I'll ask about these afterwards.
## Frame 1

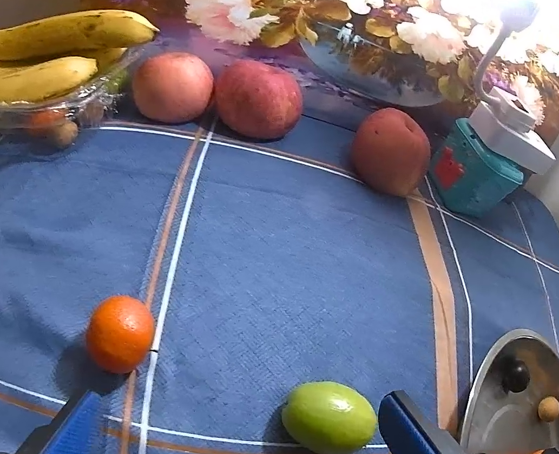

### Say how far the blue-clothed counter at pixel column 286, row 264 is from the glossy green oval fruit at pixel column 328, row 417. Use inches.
4.1 inches

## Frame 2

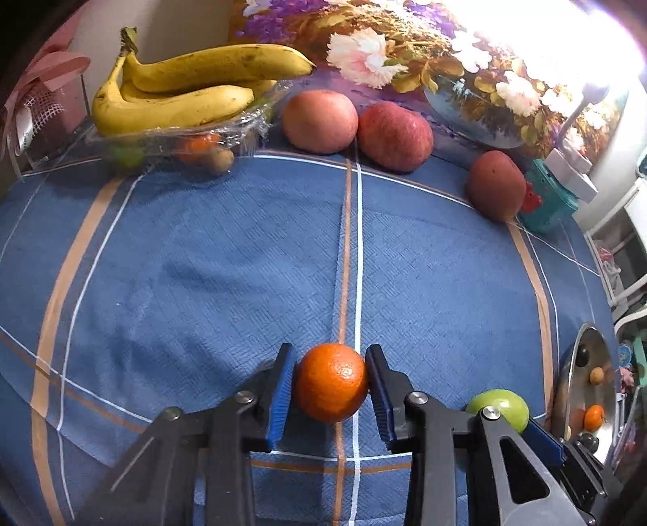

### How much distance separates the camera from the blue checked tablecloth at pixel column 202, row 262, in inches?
5.6 inches

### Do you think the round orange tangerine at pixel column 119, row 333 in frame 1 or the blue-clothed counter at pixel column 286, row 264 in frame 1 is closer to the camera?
the round orange tangerine

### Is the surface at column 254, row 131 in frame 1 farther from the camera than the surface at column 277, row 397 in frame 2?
yes

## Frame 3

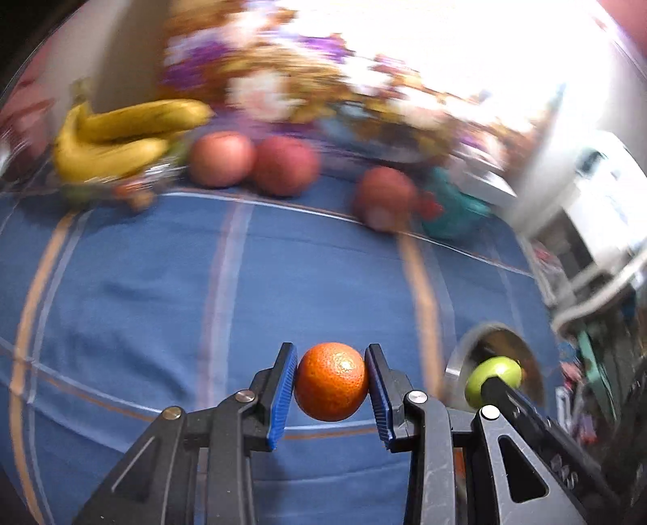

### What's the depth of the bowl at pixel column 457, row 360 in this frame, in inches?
8.1 inches

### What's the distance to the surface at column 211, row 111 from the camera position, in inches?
9.1 inches

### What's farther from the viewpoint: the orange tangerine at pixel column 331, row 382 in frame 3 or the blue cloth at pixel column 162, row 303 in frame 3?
the blue cloth

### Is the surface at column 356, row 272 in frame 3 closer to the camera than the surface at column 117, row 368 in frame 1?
no

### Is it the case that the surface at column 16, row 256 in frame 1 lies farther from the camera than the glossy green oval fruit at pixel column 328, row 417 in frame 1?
yes

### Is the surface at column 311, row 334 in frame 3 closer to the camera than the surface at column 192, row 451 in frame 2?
no

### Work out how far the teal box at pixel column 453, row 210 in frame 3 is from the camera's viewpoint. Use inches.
11.7 inches

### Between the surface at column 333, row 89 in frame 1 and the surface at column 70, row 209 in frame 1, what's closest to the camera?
the surface at column 70, row 209 in frame 1

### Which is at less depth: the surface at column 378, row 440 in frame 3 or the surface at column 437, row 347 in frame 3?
the surface at column 378, row 440 in frame 3

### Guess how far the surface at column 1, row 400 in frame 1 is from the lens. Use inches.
4.4 inches

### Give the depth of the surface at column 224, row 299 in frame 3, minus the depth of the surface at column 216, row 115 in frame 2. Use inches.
2.4 inches

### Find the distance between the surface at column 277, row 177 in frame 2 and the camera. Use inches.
7.4 inches

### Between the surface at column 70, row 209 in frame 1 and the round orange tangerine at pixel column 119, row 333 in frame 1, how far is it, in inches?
4.6 inches

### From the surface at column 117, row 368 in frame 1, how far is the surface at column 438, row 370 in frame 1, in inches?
8.3 inches

